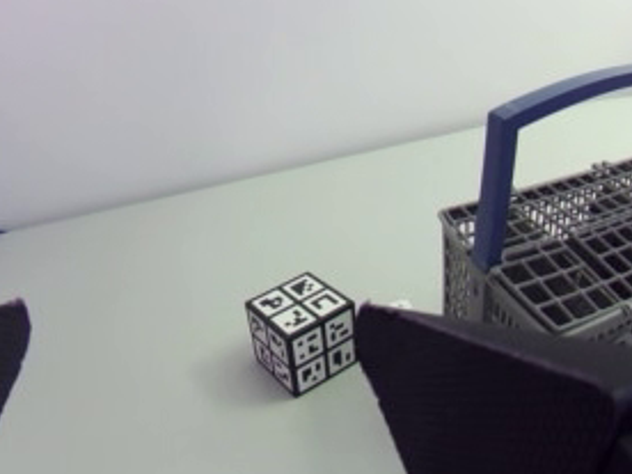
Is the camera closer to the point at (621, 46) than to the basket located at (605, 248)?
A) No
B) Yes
A
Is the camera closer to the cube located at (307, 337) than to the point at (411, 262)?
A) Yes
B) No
A
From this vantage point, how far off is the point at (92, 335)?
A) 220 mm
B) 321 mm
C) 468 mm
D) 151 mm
C
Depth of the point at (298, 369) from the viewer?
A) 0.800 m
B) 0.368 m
B
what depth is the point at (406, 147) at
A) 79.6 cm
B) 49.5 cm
A
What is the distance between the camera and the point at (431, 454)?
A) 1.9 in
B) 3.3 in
B
